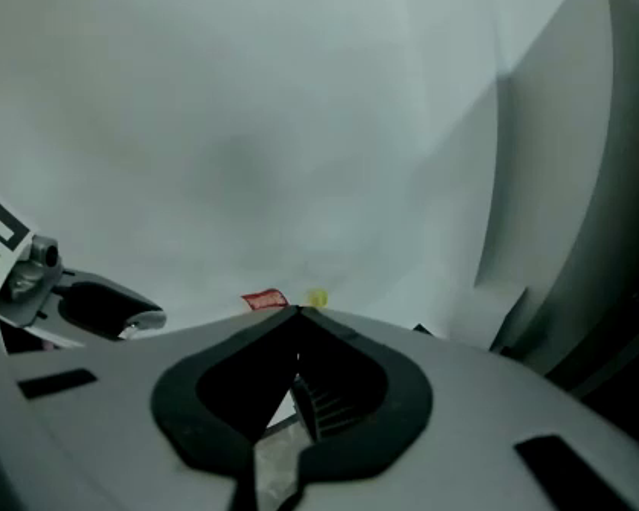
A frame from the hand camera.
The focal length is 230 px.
* **distant one of the surface at column 305, row 80, the surface at column 403, row 136:** surface at column 403, row 136
* **sensor-to-surface at column 411, row 142 distance (centimeters):** 39.2
* **camera range to the surface at column 96, row 183 (centimeters):** 17.9
* **depth reading for the surface at column 346, row 290 (centimeters):** 51.1
* **the surface at column 444, row 176 z distance from camera (centimeters):** 42.5
* **the surface at column 356, row 29 observed depth (centimeters):** 23.3
